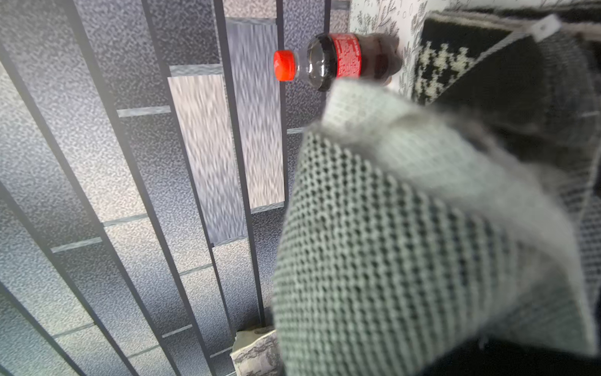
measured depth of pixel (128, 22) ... 15 in
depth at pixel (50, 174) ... 17 in
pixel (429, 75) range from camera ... 10 in
